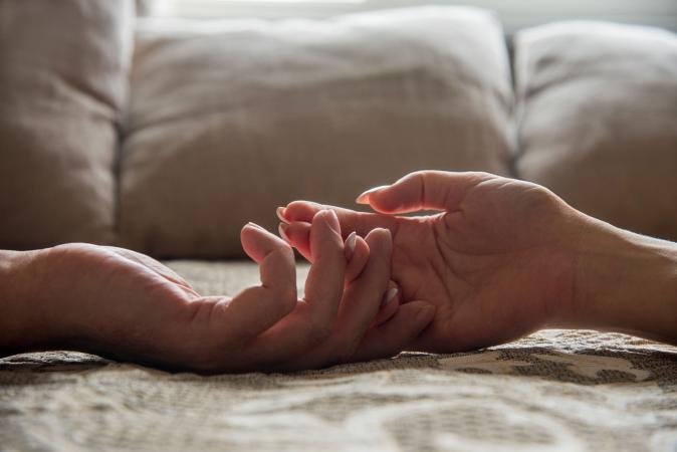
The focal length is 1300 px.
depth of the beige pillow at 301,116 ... 1.9m.
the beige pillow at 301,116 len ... 0.6m.
